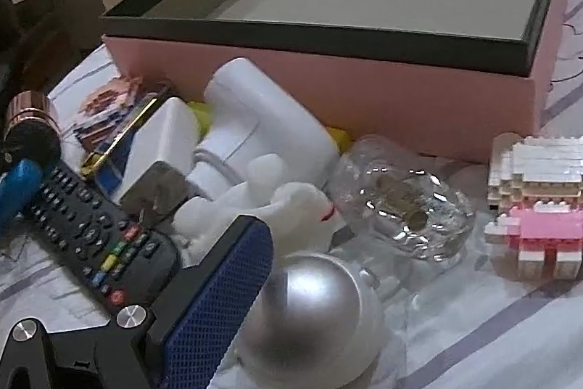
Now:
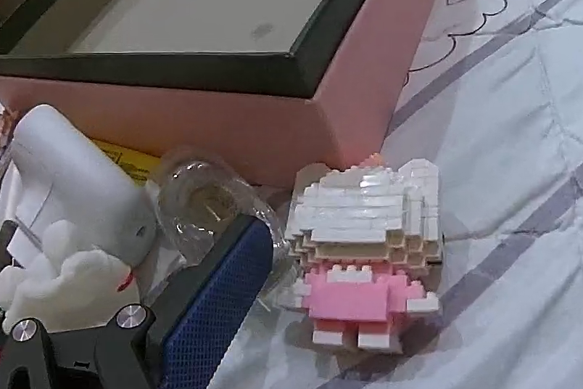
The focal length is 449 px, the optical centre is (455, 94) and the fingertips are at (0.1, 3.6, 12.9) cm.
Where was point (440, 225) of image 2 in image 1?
out of view
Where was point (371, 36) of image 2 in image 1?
[546, 44]
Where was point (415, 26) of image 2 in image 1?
[556, 46]
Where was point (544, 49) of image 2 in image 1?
out of view
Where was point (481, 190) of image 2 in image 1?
out of view
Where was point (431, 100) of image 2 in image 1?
[575, 103]
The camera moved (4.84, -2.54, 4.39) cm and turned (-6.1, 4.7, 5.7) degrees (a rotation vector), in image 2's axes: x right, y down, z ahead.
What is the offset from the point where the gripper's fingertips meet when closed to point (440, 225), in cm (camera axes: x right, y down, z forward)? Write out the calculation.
Match in image 1: out of view, so can't triangulate
Estimated depth ≈ 11.8 cm
Right of the camera = (x - centre x) · depth / focal length = (440 - 455) · 11.8 / 449 = -0.4 cm
Down from the camera = (y - centre y) · depth / focal length = (225 - 94) · 11.8 / 449 = 3.4 cm
From the fingertips = (right, down, depth) - fingertips = (-0.4, 3.4, 11.8) - (0.1, 3.6, 12.9) = (-0.5, -0.2, -1.1) cm
If I closed now, would that point be between the fingertips? yes
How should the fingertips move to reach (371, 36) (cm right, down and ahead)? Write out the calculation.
Match in image 1: (546, 44)
Lens distortion: small
Without the rotation = (546, 44) rotated by (6.1, -4.7, -5.7) degrees = (502, -11)
Disparity in x = 502 - 371 = 131 px
Pixels from centre = 502 - 455 = 47 px
Depth = (focal length · move right - pixels from centre · move ahead) / disparity = (449 · 4.84 - 47 · 4.39) / 131 = (2173.16 - 206.33) / 131 = 1966.83 / 131 = 15.0 cm
Right of the camera = (x - centre x) · depth / focal length = (371 - 455) · 15.0 / 449 = -2.8 cm
Down from the camera = (y - centre y) · depth / focal length = (36 - 94) · 15.0 / 449 = -1.9 cm
From the fingertips = (right, down, depth) - fingertips = (-2.8, -1.9, 15.0) - (0.1, 3.6, 12.9) = (-2.9, -5.5, 2.1) cm
If I closed now, would that point be between the fingertips? no
